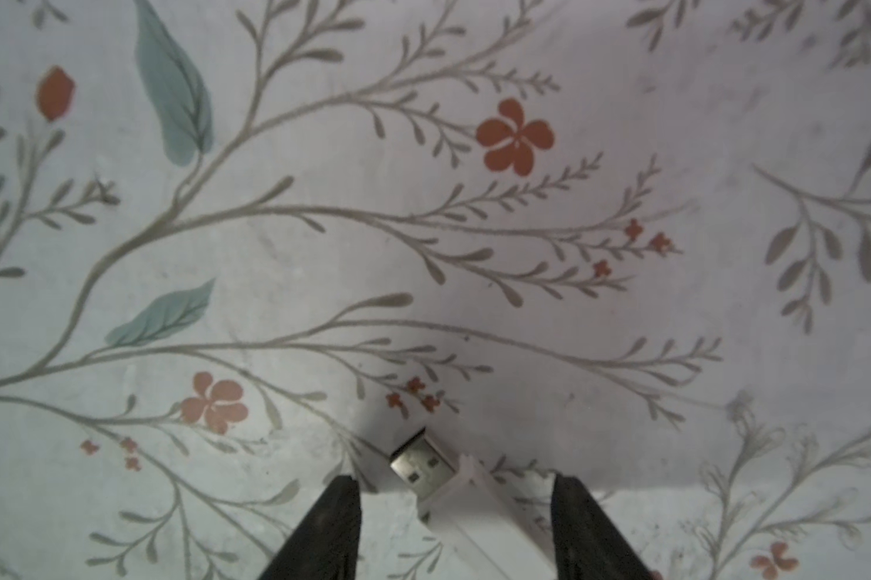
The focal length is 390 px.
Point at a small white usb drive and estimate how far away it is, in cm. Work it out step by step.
Location: (466, 508)
Edges: (450, 546), (507, 494)
Apparent size = √((507 − 450)² + (546 − 494)²) = 77 px
Physical size ≈ 1.8 cm
Distance from the camera = focal length × physical size ÷ apparent size = 390 × 1.8 ÷ 77 = 9.1 cm
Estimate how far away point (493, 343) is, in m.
0.093
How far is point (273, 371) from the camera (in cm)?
9.5
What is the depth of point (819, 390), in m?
0.096
